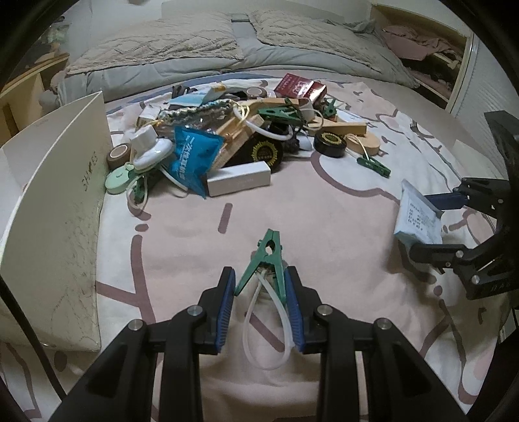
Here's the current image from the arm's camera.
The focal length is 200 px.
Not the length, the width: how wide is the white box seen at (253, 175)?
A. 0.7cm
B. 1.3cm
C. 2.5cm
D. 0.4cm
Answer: C
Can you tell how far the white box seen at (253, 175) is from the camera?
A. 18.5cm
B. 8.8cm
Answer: A
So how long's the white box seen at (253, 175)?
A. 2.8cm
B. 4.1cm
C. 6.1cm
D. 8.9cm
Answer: C
